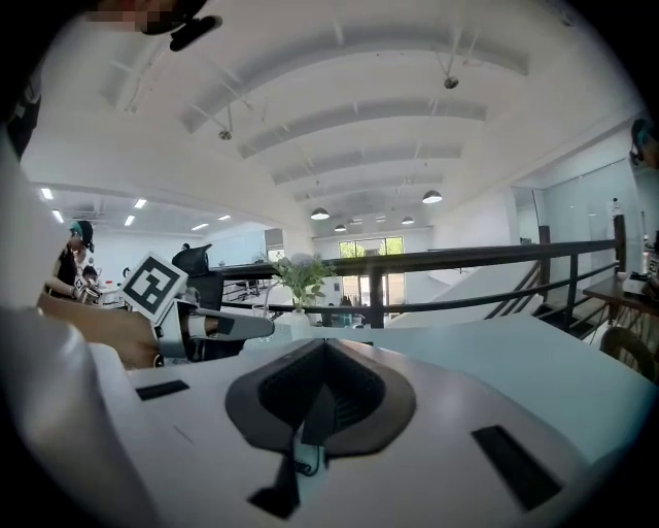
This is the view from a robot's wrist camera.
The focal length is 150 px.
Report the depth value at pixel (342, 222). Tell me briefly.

22 feet from the camera.

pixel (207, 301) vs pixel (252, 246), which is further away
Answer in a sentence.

Pixel (252, 246) is the farther one.

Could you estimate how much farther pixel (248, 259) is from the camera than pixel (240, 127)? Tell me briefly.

Something like 11 feet.

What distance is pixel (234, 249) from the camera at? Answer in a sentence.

It's 19 feet away.

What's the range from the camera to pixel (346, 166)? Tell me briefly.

About 13 feet from the camera.

